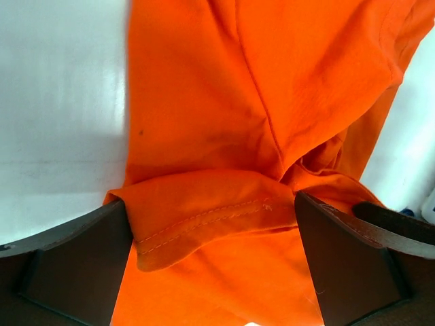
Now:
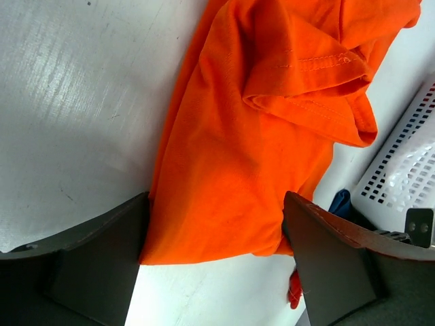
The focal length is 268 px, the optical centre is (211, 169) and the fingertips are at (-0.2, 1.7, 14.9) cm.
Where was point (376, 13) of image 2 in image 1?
[319, 118]
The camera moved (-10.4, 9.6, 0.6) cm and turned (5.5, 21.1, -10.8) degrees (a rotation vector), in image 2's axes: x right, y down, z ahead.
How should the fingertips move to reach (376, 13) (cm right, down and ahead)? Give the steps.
Match in image 1: (319, 118)
Lens distortion: small
Corrected for the turn = (319, 118) rotated by (-5.5, -21.1, 10.8) degrees = (219, 158)
Disparity in x = 219 − 376 = -157 px
Pixels from centre = 219 − 211 = 8 px
Depth = (focal length × move right − pixels from centre × move ahead) / disparity = (268 × (-10.4) − 8 × 0.6) / (-157) = (-2787.2 − 4.8) / (-157) = -2792 / (-157) = 17.8 cm
Right of the camera ≈ 11.3 cm
Down from the camera ≈ -10.6 cm
Offset = (right, down, depth) − fingertips = (11.3, -10.6, 17.8) − (-0.2, 1.7, 14.9) = (11.5, -12.3, 2.9) cm
Would the fingertips close on that exact spot? no
